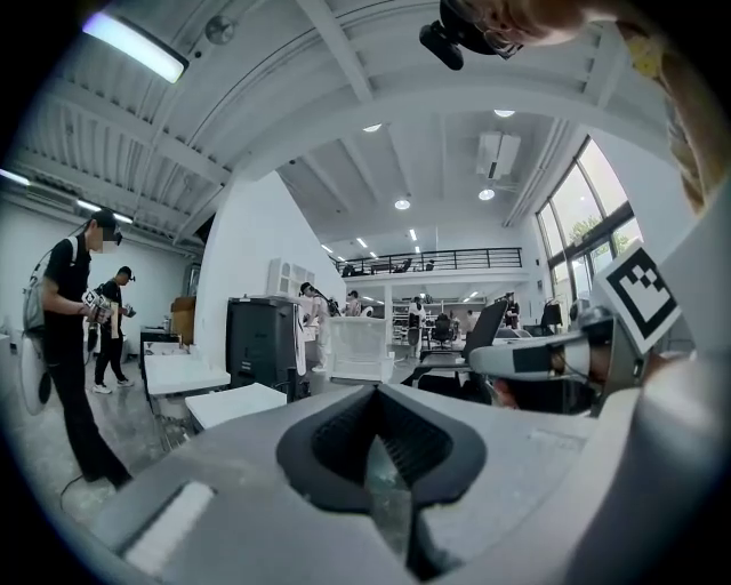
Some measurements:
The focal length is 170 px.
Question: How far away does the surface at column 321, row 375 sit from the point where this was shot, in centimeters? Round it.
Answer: Around 236 centimeters

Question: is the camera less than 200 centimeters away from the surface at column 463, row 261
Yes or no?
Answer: No

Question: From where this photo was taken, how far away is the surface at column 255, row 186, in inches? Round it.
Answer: Around 62 inches

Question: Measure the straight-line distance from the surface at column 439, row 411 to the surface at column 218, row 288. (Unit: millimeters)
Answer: Around 1858 millimeters

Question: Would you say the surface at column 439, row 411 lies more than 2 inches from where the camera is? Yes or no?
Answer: Yes

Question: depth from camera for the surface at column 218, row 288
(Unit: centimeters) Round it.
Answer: Around 128 centimeters

